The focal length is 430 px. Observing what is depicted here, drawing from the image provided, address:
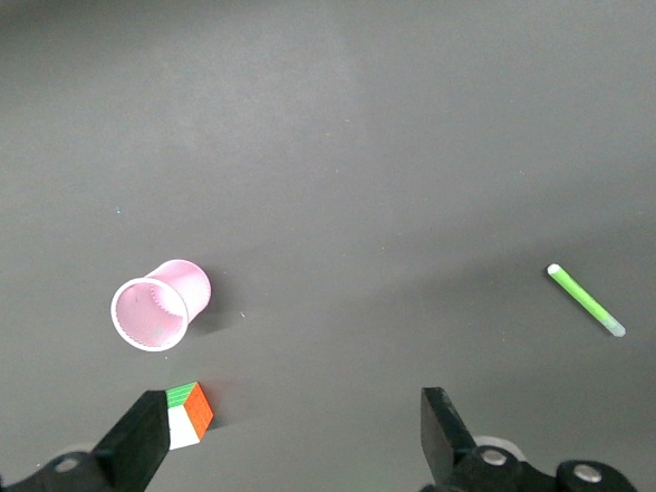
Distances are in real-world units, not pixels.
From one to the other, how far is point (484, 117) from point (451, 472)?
1.555 ft

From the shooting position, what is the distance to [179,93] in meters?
0.520

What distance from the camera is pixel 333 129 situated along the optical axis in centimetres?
52.0

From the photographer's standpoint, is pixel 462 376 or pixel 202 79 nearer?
pixel 202 79

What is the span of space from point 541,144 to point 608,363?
0.304 m

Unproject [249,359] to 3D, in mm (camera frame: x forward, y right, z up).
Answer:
(596, -109, -158)

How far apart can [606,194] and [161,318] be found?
1.863 ft

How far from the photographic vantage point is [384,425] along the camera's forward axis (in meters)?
0.608

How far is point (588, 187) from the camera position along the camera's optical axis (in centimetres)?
51.7

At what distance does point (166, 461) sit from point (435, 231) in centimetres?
52.3

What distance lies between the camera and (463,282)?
0.553 meters

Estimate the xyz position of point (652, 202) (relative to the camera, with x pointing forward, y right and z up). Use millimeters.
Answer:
(517, 387, 52)

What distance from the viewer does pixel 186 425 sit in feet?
1.820

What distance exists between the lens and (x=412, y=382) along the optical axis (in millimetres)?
590

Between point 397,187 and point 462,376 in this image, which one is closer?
point 397,187

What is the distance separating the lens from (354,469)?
0.628 metres

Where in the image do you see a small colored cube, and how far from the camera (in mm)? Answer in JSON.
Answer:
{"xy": [189, 414], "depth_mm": 556}

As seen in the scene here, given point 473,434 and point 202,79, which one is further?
point 473,434
